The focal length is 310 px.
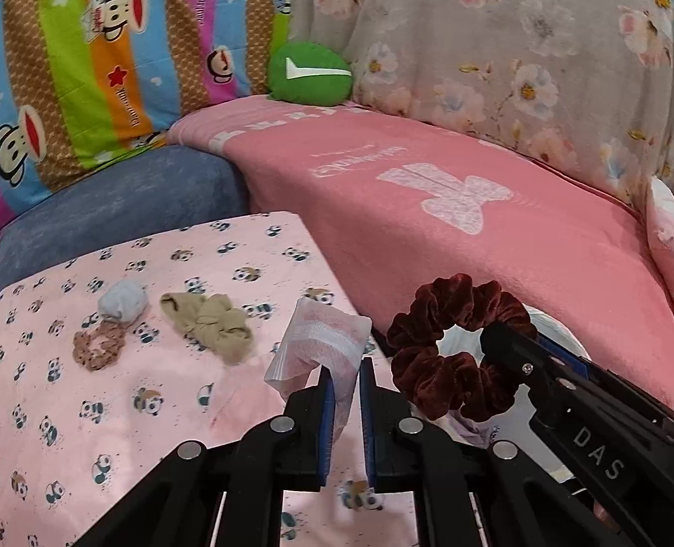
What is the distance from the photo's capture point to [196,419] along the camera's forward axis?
231 mm

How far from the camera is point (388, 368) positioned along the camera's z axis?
28.7cm

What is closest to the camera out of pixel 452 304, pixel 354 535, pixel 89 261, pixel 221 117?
pixel 452 304

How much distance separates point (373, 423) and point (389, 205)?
42.1cm

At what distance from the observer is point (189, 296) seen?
29.9 cm

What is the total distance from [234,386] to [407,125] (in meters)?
0.931

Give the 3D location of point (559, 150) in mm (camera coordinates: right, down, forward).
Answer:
(678, -394, 698)

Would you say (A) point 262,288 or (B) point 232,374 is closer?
(B) point 232,374

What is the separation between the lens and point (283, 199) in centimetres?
61.9

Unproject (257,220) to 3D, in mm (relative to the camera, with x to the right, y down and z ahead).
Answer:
(-131, -88, 485)

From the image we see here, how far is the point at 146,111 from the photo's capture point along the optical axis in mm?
729

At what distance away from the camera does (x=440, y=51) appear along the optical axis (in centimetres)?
76.9

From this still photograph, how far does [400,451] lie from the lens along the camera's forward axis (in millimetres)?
66

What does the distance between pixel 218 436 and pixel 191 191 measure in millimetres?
602

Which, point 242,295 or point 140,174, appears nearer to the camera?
point 242,295

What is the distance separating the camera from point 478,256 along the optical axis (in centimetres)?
39.0

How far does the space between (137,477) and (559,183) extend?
40.47 inches

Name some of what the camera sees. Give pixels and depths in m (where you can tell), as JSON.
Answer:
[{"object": "blue cushion", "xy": [110, 212], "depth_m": 0.525}, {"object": "tan scrunchie", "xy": [98, 342], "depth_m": 0.274}, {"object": "panda-print table", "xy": [96, 410]}, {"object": "small clear plastic zip bag", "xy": [318, 344]}, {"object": "knotted beige cloth", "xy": [210, 323], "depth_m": 0.277}]
